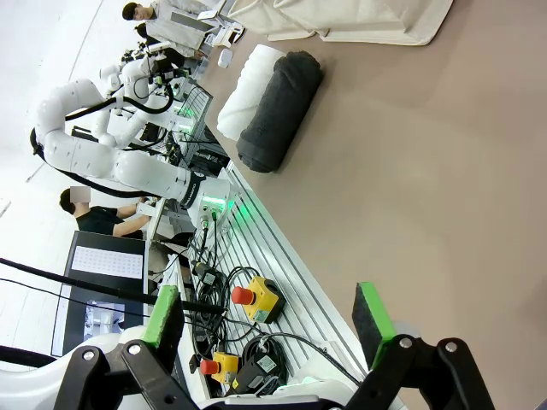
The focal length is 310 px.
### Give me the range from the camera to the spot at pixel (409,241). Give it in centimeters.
I'd estimate 27.7 centimeters.

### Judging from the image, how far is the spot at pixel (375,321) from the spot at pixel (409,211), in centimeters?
Estimated: 20.2 centimeters.

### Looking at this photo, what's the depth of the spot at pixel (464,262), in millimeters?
Roughly 223 millimeters from the viewpoint.

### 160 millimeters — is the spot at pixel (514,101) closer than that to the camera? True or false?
False.

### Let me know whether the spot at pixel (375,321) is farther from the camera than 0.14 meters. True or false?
False.

